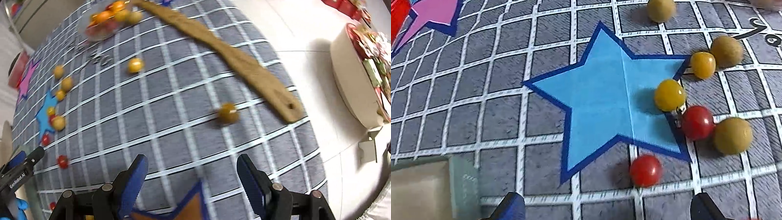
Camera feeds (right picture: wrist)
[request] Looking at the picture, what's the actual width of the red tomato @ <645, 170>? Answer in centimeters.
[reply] Approximately 2.0 cm
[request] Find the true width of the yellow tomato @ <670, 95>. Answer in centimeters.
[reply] Approximately 2.2 cm
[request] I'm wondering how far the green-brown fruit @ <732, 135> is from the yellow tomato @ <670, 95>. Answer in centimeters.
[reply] Approximately 4.8 cm
